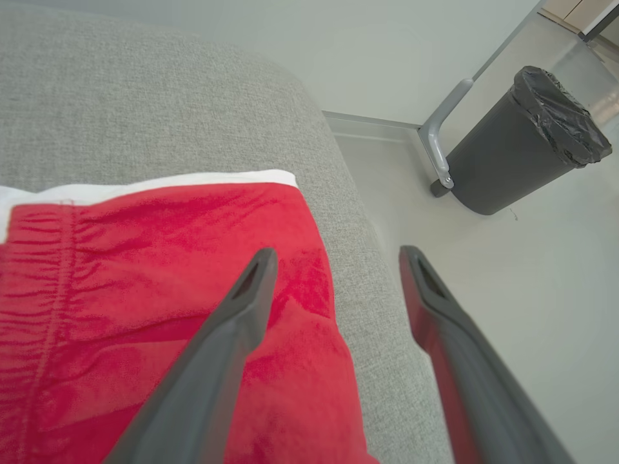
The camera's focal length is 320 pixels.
Operator: Which is closest to the camera between the surface at 129,215 and the surface at 192,124?
Robot: The surface at 129,215.
Operator: is the camera less than 300 millimeters away from the surface at 209,149
Answer yes or no.
Robot: Yes.
Operator: What distance is the surface at 440,316 from the camera at? I need it in mm.
Robot: About 78 millimeters.
Operator: From where the camera is, is the surface at 616,41 the more distant one compared to the surface at 292,21? Answer yes or no.
Robot: Yes.
Operator: How far from the camera would you say the surface at 563,131 is? I need it in mm.
Robot: About 655 millimeters.
